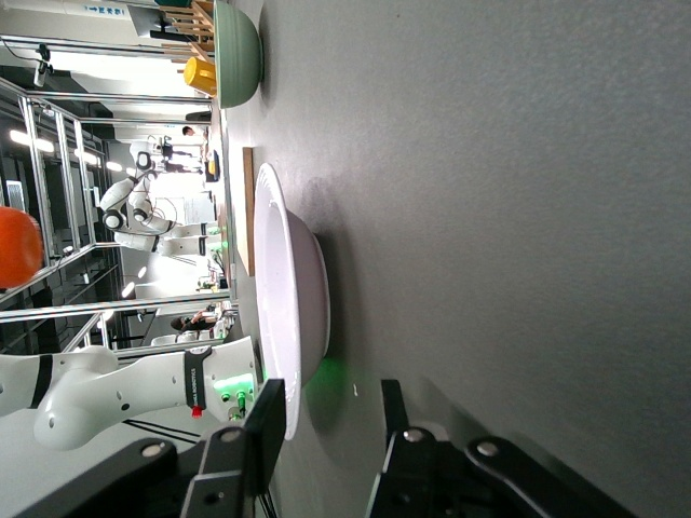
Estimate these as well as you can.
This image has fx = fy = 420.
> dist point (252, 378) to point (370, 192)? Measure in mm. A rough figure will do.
718
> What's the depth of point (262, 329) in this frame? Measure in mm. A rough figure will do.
425
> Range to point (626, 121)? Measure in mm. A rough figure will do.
83
